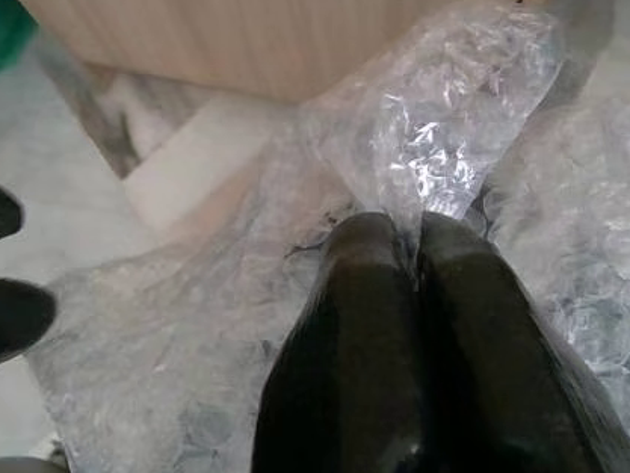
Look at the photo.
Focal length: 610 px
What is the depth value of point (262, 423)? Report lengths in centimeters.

roughly 6.6 centimeters

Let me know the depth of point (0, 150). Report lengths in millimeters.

roughly 883 millimeters

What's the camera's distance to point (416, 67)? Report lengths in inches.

roughly 4.4 inches

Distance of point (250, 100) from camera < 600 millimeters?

no

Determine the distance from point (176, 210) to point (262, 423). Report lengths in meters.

roughly 0.778 meters

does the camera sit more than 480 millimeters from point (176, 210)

yes

